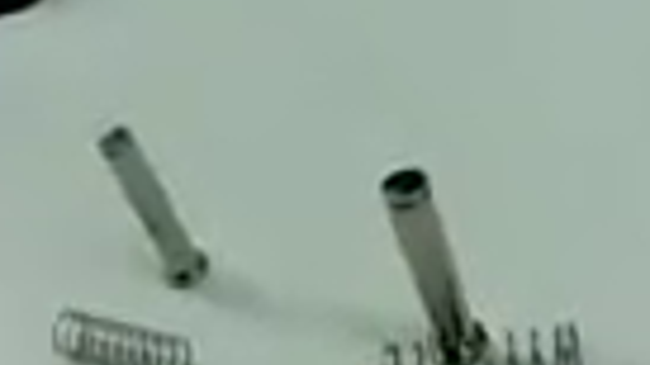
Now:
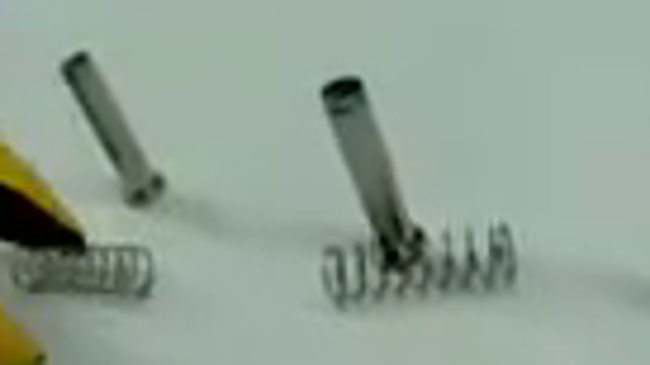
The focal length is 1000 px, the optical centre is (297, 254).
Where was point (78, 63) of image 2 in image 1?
[117, 138]
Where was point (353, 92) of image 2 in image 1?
[416, 186]
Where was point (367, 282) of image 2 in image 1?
out of view
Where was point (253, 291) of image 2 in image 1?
out of view
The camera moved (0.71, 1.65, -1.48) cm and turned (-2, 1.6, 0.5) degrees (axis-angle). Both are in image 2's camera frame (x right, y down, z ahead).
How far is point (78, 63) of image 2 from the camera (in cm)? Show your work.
In image 1: (117, 138)
Lens distortion: too large to triangulate
Depth ≈ 31.3 cm
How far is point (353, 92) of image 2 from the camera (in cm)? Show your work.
In image 1: (416, 186)
Lens distortion: small
Without the rotation = (416, 186) rotated by (2, -1.6, -0.5) degrees = (387, 150)
Disparity in y = 150 - 92 = 58 px
Pixels from centre = 150 - 254 = -104 px
Depth = (focal length * move down - pixels from centre * move ahead) / disparity = (1000 * 1.65 - (-104) * (-1.48)) / 58 = (1650 - 153.92) / 58 = 1496.08 / 58 = 25.8 cm
